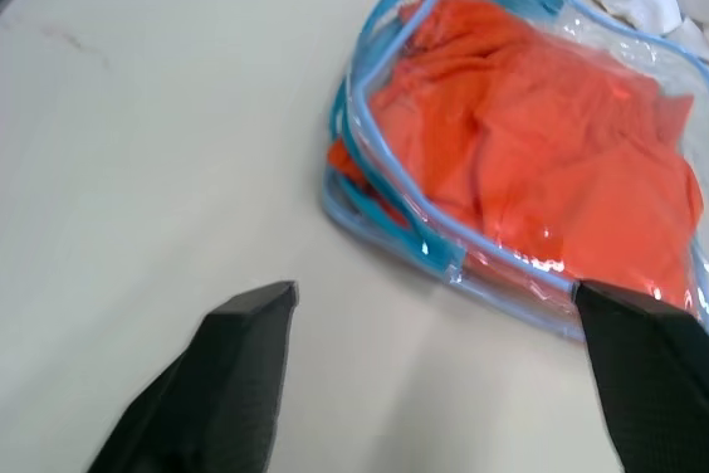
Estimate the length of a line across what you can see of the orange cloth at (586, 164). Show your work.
Real size ≈ 15.7 cm
Edges: (390, 78), (700, 214)
Apparent size = sqrt((700 - 390)^2 + (214 - 78)^2) = 339 px
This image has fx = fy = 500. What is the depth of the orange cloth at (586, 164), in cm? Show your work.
Distance from the camera = focal length * real size / apparent size = 500 * 15.7 / 339 = 23.2 cm
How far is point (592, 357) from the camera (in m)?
0.094
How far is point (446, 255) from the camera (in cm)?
17.9
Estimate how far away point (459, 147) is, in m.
0.207
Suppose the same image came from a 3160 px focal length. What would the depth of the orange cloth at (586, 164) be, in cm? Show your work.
Distance from the camera = focal length * real size / apparent size = 3160 * 15.7 / 339 = 146.3 cm
